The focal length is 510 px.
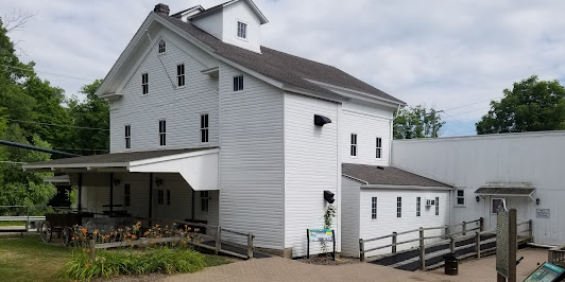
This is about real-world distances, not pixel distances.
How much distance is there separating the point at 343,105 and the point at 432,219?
7.37m

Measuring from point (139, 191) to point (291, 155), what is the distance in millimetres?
9912

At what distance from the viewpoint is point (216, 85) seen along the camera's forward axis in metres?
20.7

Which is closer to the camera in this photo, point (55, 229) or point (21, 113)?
point (55, 229)

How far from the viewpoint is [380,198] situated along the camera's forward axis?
21581 millimetres

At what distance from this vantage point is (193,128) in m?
21.5

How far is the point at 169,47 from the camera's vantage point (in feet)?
75.2

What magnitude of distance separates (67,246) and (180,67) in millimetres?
8773

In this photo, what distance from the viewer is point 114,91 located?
25974mm

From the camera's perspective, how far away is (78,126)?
173 feet

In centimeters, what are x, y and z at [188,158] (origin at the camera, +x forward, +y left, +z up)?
(1819, 337, -63)

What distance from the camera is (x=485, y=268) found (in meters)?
18.2

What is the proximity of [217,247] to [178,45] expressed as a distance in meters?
9.72

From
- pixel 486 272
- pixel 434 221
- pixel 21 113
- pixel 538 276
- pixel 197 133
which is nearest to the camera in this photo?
pixel 538 276

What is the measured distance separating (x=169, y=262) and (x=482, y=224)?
58.1 ft

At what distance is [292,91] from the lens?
698 inches

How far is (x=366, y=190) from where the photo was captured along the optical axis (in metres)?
20.7

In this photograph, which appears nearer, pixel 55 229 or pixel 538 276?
pixel 538 276

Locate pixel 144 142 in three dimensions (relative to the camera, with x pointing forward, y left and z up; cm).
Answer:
(2417, 653, -8)

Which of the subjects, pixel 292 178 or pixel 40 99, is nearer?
pixel 292 178

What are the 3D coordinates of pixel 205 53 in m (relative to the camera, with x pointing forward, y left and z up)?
(21.08, 3.19, 3.63)

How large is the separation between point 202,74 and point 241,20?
4402 mm

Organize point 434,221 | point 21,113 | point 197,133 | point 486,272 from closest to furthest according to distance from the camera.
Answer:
1. point 486,272
2. point 197,133
3. point 434,221
4. point 21,113
